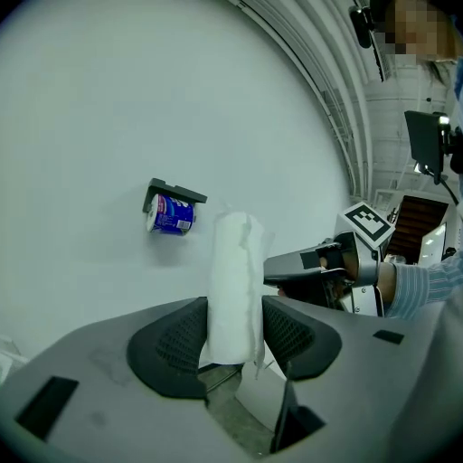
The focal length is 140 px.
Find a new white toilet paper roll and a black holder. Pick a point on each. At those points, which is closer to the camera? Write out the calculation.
New white toilet paper roll: at (241, 241), depth ≈ 9.9 cm
Black holder: at (157, 185), depth ≈ 32.2 cm
Comparison: 9.9 < 32.2
Answer: new white toilet paper roll
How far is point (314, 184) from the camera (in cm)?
109.2
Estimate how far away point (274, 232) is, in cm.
82.0
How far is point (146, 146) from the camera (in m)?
0.34
